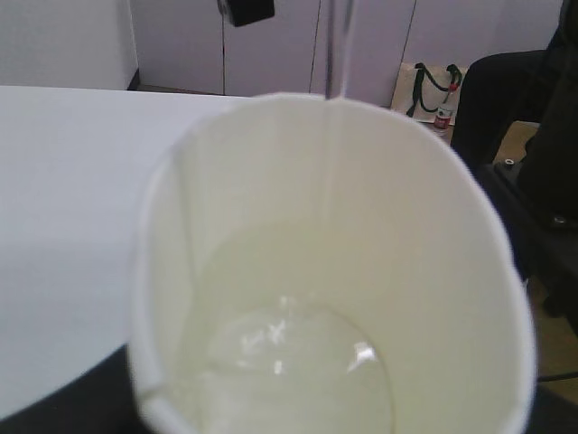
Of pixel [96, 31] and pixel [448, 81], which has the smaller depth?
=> Pixel [96, 31]
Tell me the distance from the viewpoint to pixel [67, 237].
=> 0.30 m
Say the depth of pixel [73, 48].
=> 1.20 m
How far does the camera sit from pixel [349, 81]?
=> 1.89 m
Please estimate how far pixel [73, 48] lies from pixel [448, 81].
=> 1.42 m
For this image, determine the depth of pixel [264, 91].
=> 1.86 m
